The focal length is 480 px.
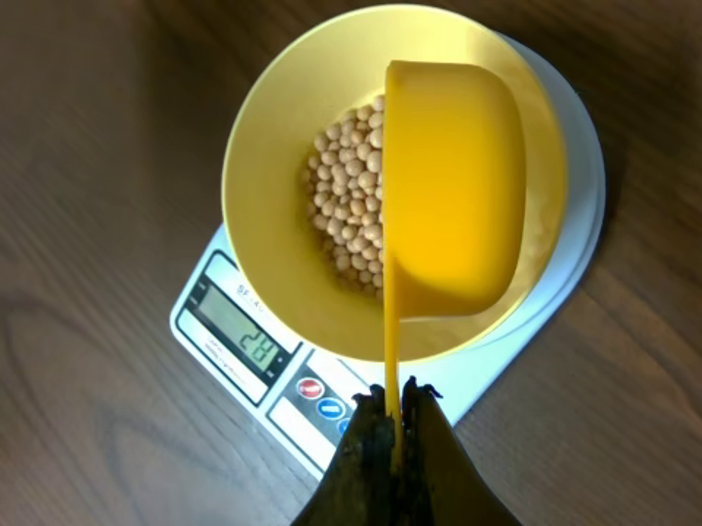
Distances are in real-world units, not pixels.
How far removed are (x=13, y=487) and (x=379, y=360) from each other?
0.323 m

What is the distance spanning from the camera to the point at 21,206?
33.0 centimetres

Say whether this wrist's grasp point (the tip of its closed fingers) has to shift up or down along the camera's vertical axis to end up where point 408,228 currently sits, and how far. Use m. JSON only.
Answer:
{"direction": "up", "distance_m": 0.041}

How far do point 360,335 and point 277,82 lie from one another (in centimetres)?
9.6

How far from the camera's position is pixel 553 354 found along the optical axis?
0.215 meters

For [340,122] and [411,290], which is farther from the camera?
[340,122]

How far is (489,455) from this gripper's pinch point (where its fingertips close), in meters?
0.157

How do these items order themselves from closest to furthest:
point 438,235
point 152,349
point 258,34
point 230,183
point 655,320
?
point 438,235
point 230,183
point 655,320
point 258,34
point 152,349

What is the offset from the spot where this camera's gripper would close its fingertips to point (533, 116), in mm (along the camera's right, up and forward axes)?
(49, 79, 45)

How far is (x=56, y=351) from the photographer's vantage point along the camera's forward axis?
32.2cm

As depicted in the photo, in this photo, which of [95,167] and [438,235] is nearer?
[438,235]

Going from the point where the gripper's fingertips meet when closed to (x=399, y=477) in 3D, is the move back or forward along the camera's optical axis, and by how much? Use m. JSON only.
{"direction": "back", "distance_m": 0.028}

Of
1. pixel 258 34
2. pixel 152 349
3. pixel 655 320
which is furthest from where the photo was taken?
pixel 152 349

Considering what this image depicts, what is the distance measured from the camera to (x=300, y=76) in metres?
0.174

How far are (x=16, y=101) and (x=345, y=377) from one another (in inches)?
11.48

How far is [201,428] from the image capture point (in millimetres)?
284

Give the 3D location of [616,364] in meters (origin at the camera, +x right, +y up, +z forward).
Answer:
(0.120, -0.046, 0.205)

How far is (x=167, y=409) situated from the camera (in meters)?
0.292

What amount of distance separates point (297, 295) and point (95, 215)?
0.194m

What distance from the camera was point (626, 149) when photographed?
202mm

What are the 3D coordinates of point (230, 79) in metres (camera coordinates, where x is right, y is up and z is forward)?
(-0.068, 0.104, 0.272)

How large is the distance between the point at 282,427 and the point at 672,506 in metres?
0.184

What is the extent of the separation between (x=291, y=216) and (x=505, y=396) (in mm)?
131

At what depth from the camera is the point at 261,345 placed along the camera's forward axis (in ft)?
0.817

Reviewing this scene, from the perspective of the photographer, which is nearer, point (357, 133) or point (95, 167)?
point (357, 133)

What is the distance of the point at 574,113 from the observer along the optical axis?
17.5cm

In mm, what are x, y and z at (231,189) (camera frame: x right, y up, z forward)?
(-43, 27, 176)
